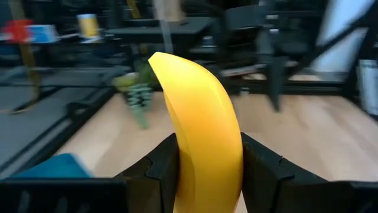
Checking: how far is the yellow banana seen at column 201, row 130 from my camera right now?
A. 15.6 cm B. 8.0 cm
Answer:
B.
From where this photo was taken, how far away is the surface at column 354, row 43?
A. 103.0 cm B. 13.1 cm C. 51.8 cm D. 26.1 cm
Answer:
C.
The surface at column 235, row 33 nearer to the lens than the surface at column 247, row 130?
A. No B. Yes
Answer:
B.
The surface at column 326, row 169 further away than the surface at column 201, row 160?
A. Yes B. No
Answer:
A.
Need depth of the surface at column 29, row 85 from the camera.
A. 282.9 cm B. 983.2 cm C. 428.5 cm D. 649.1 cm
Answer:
A.
